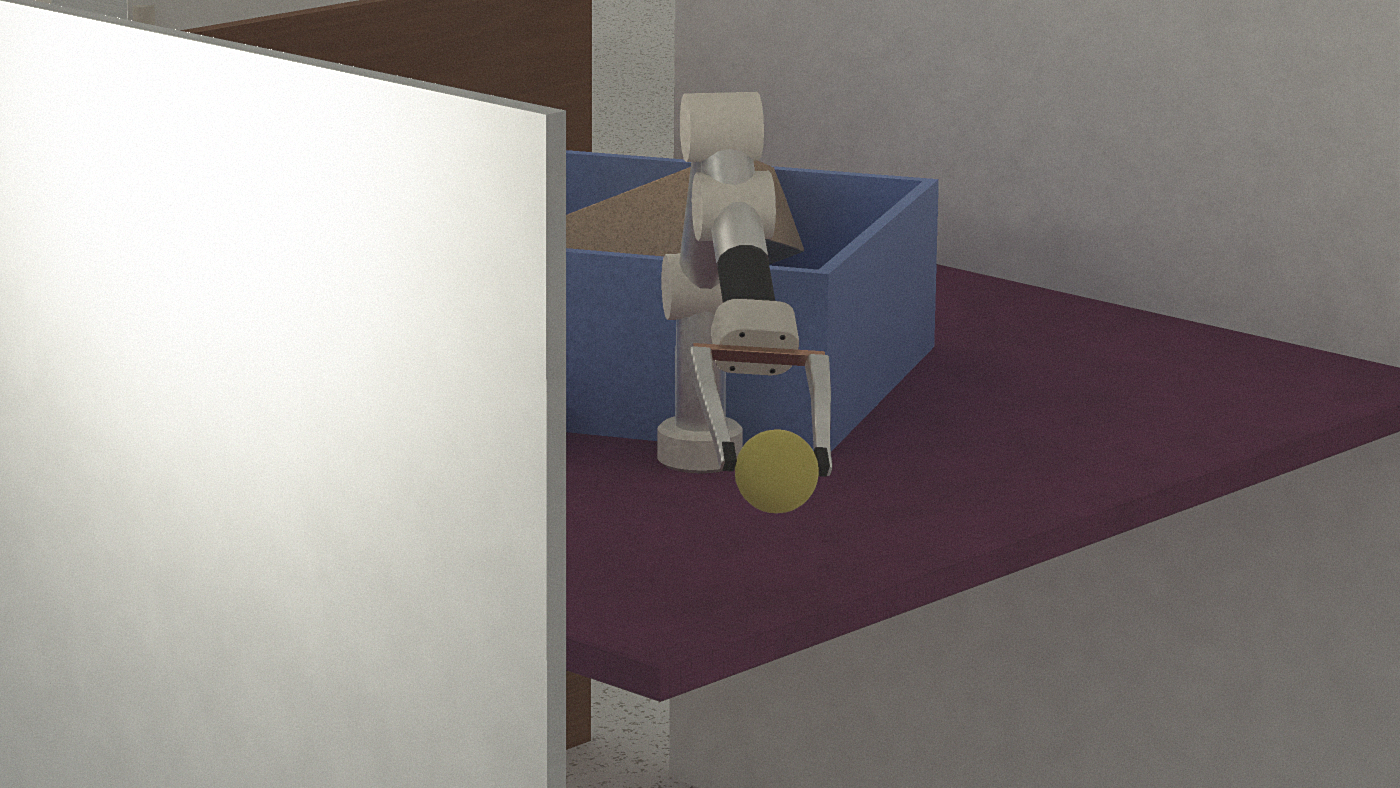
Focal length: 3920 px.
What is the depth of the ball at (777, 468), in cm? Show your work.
Real size ~ 6.5 cm
Opposite edges: (777, 430), (777, 512)
Size in the image = 512 - 430 = 82 px
Distance = focal length * real size / size in the image = 3920 * 6.5 / 82 = 310.7 cm
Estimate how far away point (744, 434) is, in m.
3.53
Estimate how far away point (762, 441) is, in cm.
309.6
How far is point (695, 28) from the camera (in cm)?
438.0
